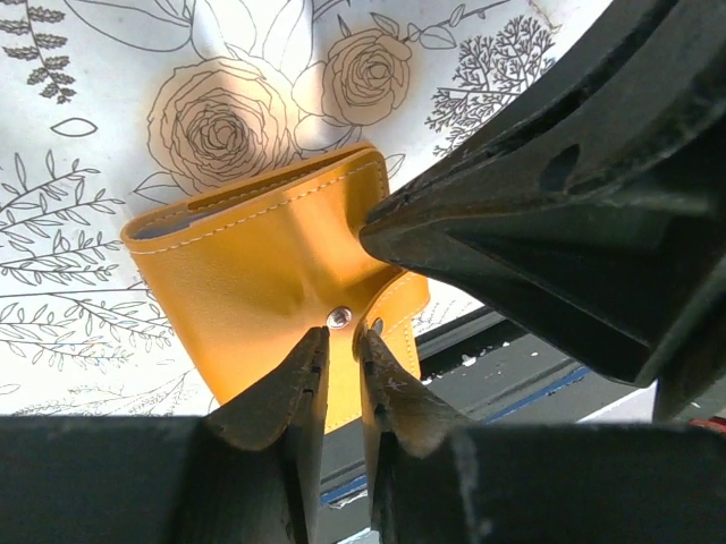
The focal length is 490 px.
- estimated 3D distance, point (491, 286) to point (90, 178): 10.7 centimetres
- viewer distance to point (185, 85): 11.8 centimetres
- distance from camera to point (166, 389): 17.4 centimetres
- distance between point (166, 389) and point (136, 177): 8.4 centimetres
